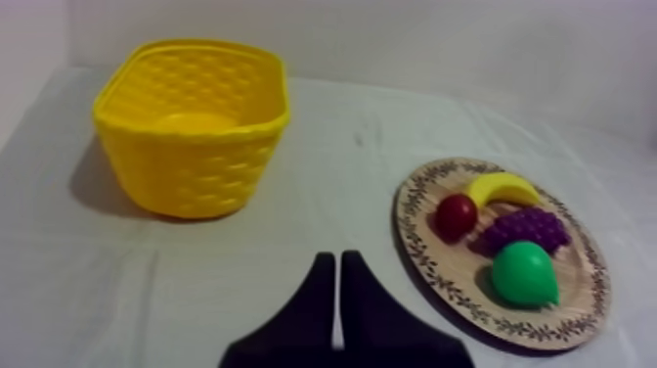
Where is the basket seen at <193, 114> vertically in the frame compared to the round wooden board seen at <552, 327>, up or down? up
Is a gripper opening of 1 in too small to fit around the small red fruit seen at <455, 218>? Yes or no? Yes
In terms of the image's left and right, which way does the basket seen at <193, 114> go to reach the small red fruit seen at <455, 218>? right
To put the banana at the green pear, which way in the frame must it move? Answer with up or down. down
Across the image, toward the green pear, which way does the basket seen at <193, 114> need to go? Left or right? right
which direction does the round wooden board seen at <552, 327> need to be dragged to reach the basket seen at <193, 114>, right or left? left
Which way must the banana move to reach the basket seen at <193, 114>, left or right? left
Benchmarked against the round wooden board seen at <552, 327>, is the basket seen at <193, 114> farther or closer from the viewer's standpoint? farther
